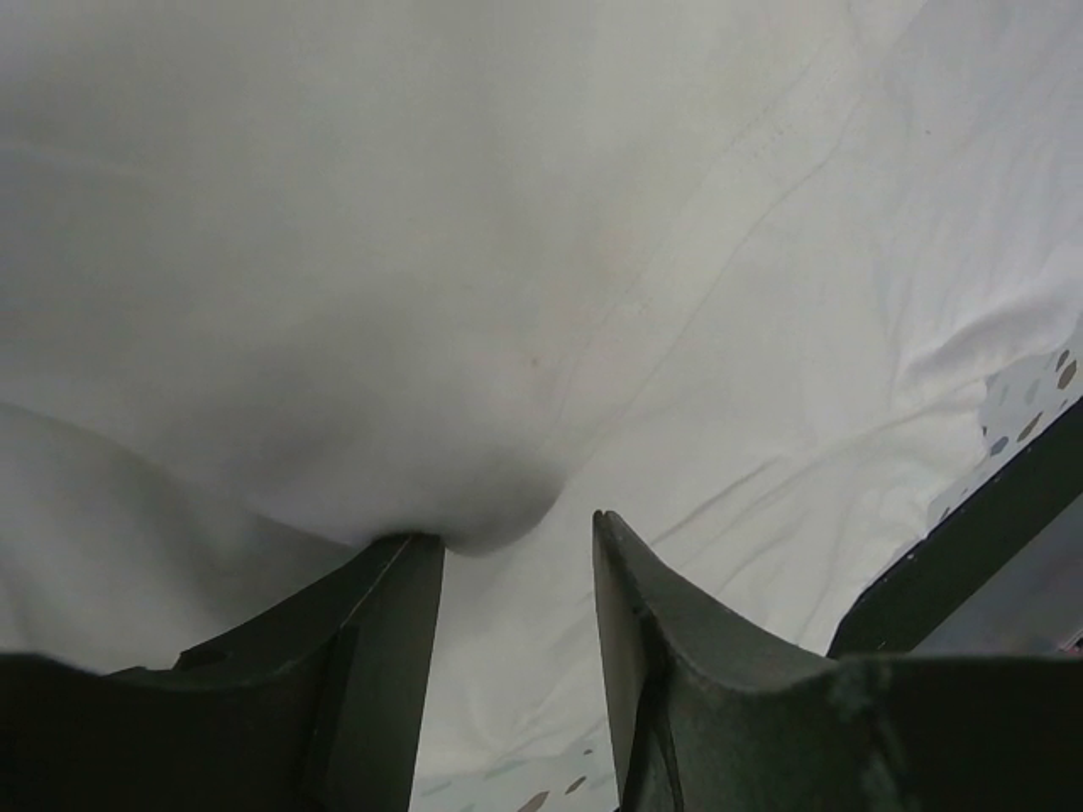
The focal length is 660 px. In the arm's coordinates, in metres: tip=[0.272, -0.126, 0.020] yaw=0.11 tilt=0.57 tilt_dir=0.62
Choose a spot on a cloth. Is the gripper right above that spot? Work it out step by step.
Cloth: at (479, 271)
Spot straight below the gripper: (492, 488)
Offset right in the image ≈ -0.001 m
Offset up in the image ≈ 0.055 m
Image right, in the arm's axes = (cos(yaw), sin(yaw)) = (cos(0.11), sin(0.11)) = (0.994, 0.110)
Image up, in the arm's axes = (-sin(yaw), cos(yaw)) = (-0.110, 0.994)
Move = offset right · image right + offset up · image up = -0.001 · (0.994, 0.110) + 0.055 · (-0.110, 0.994) = (-0.007, 0.055) m
New position = tip + move = (0.272, -0.126) + (-0.007, 0.055) = (0.265, -0.071) m
Length of the move = √((-0.007)² + 0.055²) = 0.055 m
Lined up (within 0.02 m)? 0.055 ≥ 0.02, so no
